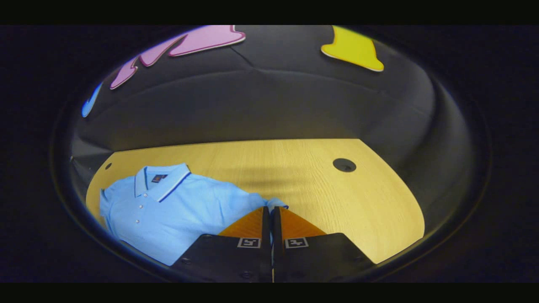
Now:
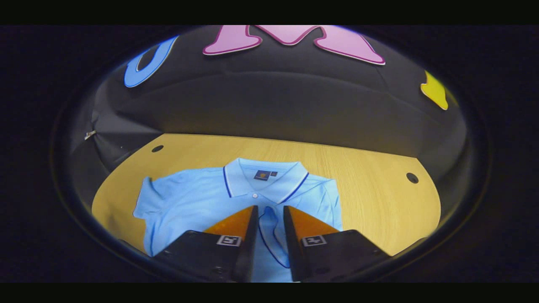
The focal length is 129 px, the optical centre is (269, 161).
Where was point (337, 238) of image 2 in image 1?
on the gripper
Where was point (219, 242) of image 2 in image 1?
on the gripper
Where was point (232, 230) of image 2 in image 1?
on the gripper
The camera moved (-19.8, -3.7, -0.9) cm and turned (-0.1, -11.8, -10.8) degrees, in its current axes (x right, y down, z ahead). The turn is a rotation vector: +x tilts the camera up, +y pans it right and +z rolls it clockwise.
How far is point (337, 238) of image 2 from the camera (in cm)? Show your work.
Match in image 1: it moves with the camera, so can't triangulate
Estimated depth ~ 6.0 cm
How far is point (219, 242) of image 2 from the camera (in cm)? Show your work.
Match in image 1: it moves with the camera, so can't triangulate
Estimated depth ~ 6.0 cm
